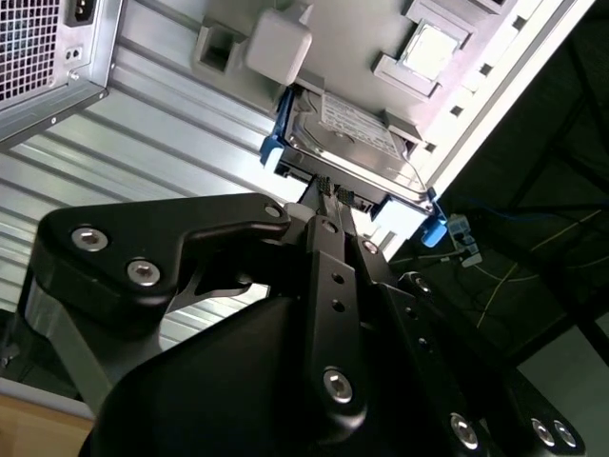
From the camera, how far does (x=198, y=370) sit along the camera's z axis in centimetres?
6.3

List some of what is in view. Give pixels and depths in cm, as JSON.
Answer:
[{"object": "grey holder", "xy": [280, 46], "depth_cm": 18.7}, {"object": "disk", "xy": [351, 143], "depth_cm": 24.0}]

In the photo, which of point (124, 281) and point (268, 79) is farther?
point (268, 79)

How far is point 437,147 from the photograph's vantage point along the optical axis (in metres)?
0.36

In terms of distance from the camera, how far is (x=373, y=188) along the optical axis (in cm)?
21.7

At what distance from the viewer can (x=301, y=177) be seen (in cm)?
21.5

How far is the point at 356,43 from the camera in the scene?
309 millimetres

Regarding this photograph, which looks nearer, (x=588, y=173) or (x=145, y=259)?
(x=145, y=259)

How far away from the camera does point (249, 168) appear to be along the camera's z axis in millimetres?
385

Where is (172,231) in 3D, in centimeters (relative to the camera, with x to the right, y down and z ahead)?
(-2.9, 0.1, 8.5)

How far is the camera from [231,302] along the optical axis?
19.19 inches

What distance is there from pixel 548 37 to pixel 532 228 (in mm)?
1229

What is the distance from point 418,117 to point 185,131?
0.725 ft

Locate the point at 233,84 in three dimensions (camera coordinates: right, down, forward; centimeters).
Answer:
(-6.2, -12.7, 33.6)

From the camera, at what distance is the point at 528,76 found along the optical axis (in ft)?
1.06

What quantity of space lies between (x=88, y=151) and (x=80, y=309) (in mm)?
371

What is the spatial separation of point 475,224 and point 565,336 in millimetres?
714

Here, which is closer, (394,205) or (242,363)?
(242,363)
